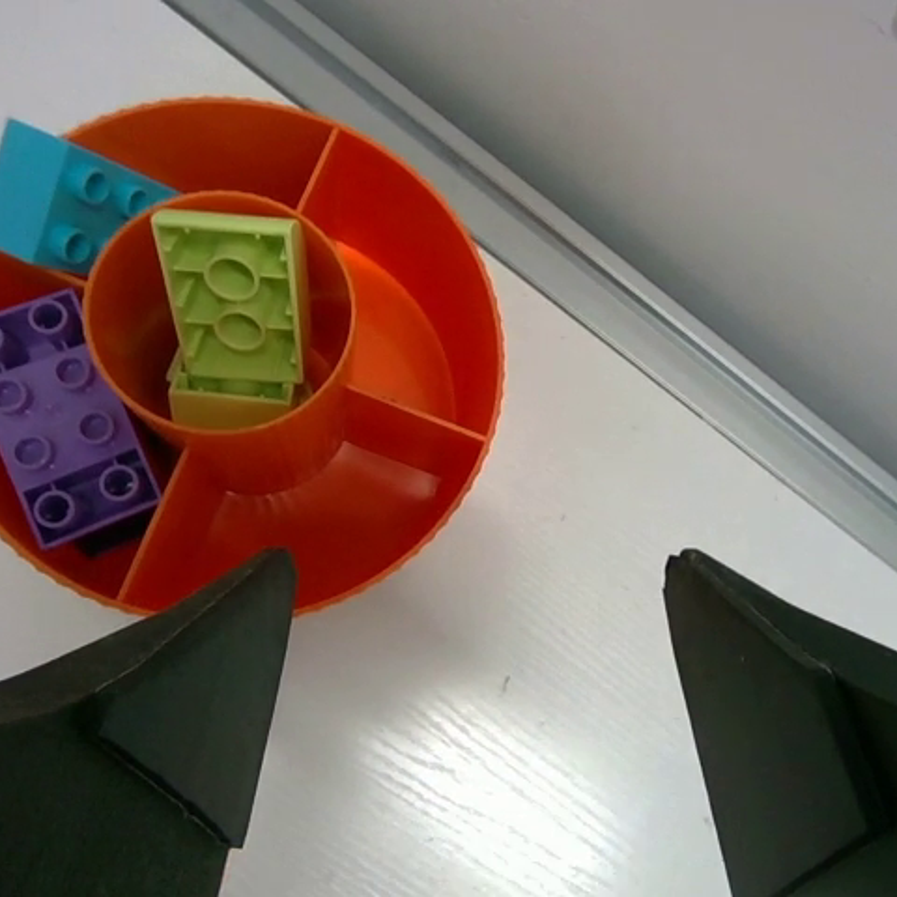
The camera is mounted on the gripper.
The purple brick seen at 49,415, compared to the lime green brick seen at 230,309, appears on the left side in the image.
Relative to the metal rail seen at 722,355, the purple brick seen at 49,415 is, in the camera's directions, 225 mm to the left, 39 mm down and 170 mm back.
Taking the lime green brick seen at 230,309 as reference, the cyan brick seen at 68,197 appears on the left side in the photo.
